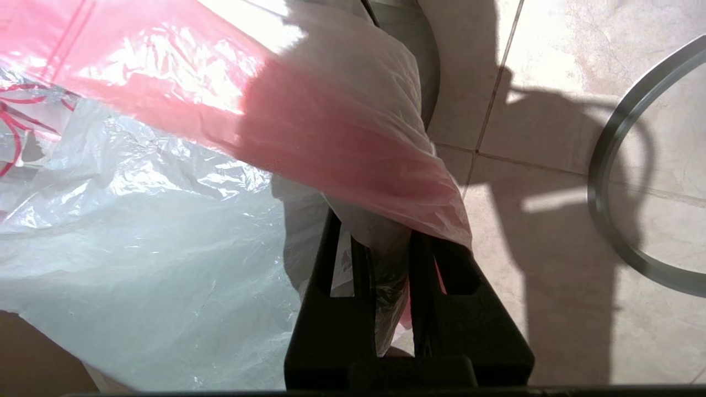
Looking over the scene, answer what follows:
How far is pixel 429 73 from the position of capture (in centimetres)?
31.9

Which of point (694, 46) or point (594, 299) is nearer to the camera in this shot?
point (694, 46)

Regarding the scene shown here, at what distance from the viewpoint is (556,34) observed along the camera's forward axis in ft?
0.932

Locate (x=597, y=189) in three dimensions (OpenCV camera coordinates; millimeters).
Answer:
(232, -11, 329)

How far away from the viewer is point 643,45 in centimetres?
27.0

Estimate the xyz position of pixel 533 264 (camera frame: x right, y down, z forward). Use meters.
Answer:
(0.201, 0.069, 0.387)

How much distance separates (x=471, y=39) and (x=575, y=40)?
8.1cm

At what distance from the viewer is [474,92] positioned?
326mm

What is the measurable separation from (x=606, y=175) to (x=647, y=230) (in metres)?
0.072

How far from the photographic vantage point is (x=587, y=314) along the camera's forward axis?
0.394 m

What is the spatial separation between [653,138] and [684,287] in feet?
0.540

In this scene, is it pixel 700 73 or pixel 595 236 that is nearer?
pixel 700 73

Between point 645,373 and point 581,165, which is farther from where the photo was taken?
point 645,373

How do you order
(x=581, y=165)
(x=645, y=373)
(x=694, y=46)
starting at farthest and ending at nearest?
(x=645, y=373) > (x=581, y=165) > (x=694, y=46)

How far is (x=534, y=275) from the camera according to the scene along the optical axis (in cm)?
39.3

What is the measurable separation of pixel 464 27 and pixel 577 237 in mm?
236

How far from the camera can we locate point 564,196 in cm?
34.2

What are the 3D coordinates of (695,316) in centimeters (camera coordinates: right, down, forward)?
(35.3, 11.8, 35.6)

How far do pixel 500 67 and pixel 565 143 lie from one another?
9.2 cm

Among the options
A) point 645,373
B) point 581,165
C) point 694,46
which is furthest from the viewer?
point 645,373

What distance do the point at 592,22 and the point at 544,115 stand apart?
0.254 ft

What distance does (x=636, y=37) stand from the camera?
26.9cm

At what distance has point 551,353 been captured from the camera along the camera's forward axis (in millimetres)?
435
